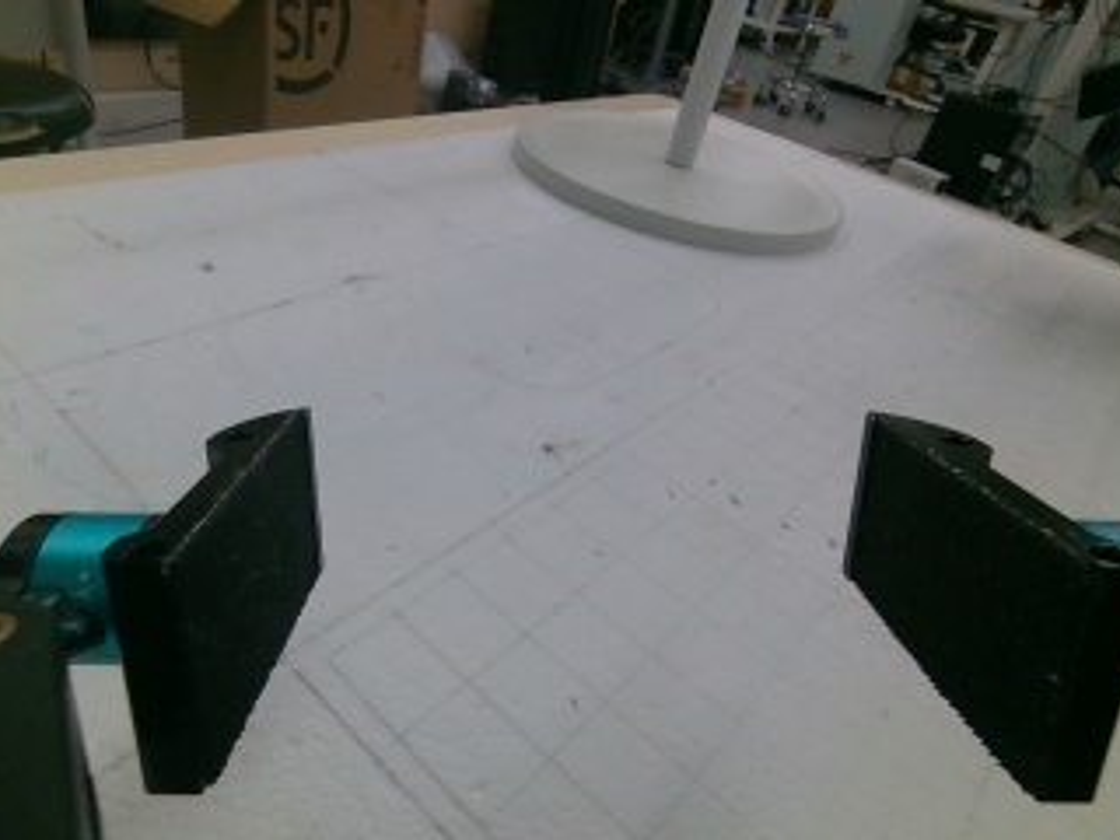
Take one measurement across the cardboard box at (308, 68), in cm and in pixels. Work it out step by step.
True size ≈ 58.2 cm
Endpoints: (183, 68), (418, 68)
Apparent size = 418 - 183 = 235 px
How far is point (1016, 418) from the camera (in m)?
0.317
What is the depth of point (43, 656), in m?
0.057
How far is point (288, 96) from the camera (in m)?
1.666
